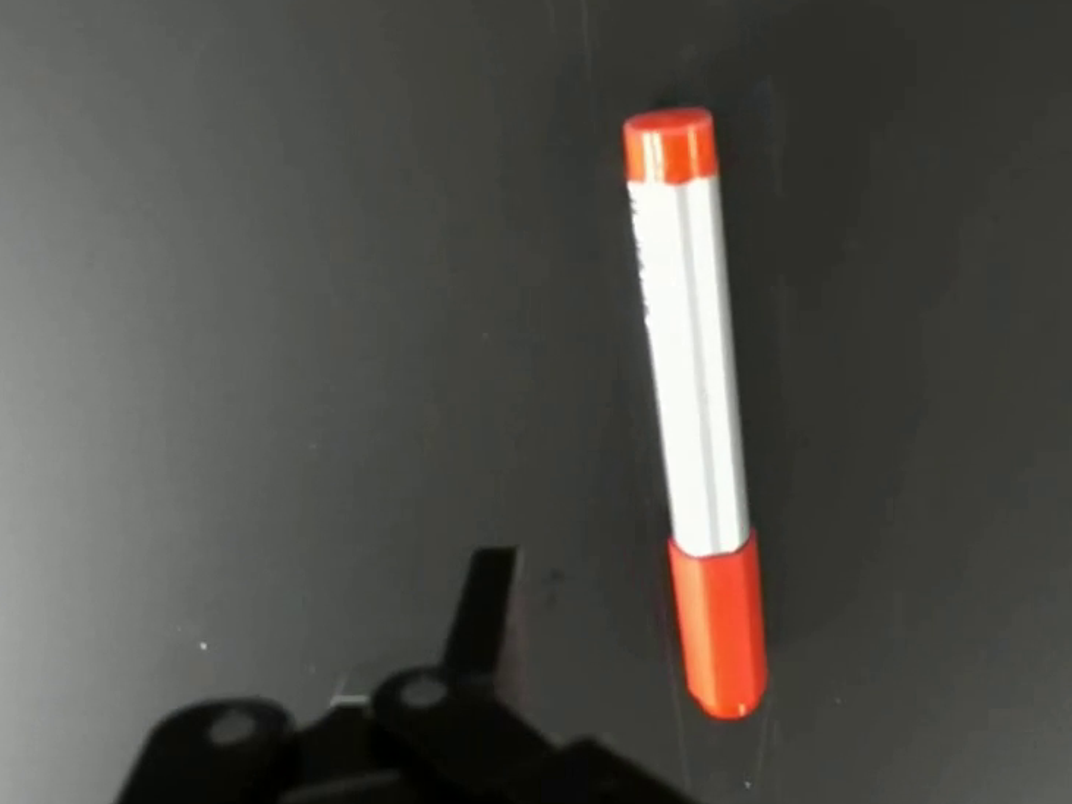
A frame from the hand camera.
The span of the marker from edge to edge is 1.6 cm.
